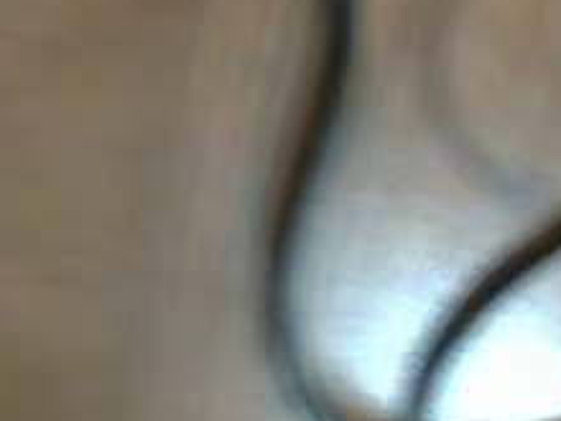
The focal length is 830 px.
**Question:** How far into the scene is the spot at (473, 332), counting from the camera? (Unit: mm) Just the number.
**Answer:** 225

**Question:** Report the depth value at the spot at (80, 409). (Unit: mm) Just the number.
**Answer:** 215

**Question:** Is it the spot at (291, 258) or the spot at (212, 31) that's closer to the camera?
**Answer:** spot at (212, 31)

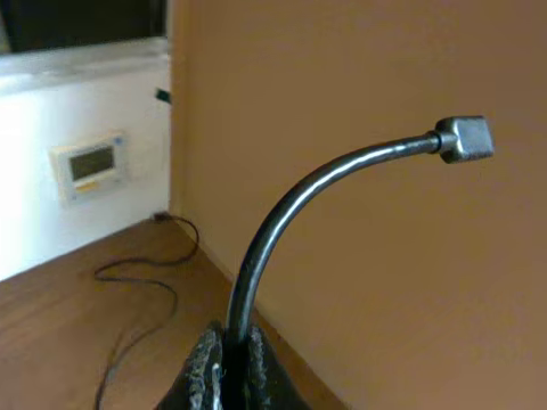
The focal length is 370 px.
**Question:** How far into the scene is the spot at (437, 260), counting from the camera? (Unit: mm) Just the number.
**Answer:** 442

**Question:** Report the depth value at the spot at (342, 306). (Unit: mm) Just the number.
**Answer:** 585

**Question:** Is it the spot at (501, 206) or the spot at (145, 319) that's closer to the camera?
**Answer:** spot at (501, 206)

